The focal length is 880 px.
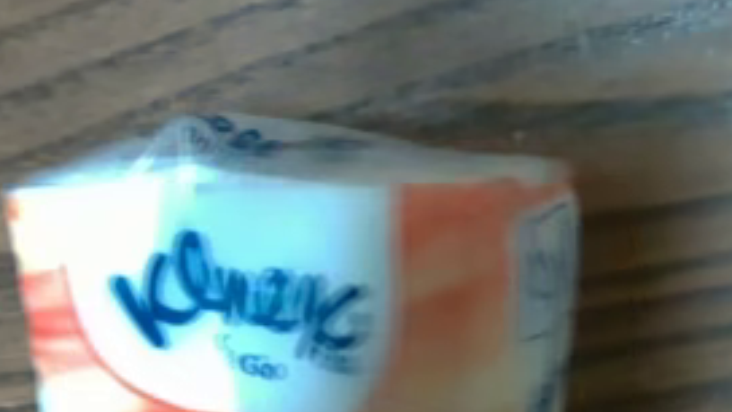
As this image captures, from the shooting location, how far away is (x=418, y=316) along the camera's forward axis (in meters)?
0.07

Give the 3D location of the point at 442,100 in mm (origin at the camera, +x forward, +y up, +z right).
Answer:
(99, 12, 9)

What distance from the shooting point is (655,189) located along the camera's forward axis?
3.71 inches

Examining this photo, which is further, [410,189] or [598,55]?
[598,55]

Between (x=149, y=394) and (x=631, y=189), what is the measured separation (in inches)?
2.14

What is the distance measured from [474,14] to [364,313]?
0.134 feet

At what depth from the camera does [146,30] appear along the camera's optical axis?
106mm

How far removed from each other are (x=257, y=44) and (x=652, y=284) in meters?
0.05

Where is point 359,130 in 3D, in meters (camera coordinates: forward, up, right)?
(0.101, 0.008, 0.000)

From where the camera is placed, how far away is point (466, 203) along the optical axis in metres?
0.07

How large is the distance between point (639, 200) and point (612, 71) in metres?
0.01

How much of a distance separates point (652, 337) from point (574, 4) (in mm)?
38

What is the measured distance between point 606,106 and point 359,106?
28 mm

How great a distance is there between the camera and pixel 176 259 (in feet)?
0.24

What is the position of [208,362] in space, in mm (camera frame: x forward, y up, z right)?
(75, -13, -13)

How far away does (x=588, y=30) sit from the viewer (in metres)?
0.10

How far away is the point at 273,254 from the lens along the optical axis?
0.07 m

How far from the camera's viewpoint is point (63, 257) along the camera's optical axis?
3.09 inches

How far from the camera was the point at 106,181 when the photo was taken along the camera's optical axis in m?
0.08
